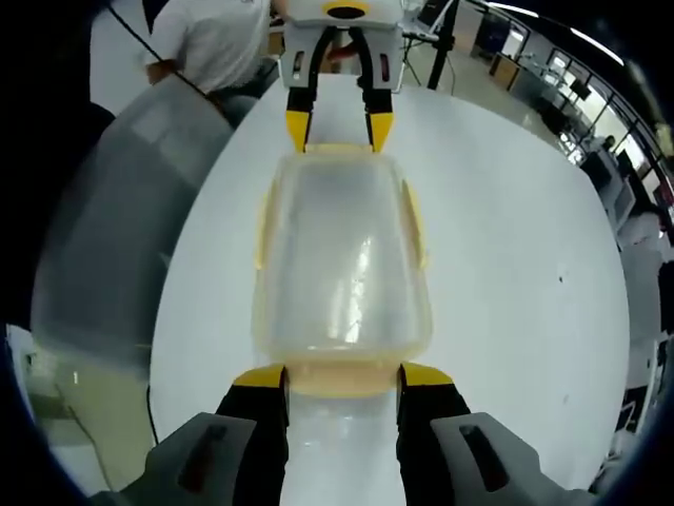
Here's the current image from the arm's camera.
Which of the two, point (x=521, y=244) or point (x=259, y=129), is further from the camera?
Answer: Point (x=259, y=129).
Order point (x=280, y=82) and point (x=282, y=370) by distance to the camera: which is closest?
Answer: Point (x=282, y=370).
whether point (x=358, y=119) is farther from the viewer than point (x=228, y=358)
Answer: Yep.
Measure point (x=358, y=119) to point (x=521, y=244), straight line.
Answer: About 0.338 m.
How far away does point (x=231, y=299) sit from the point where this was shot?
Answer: About 0.218 m.
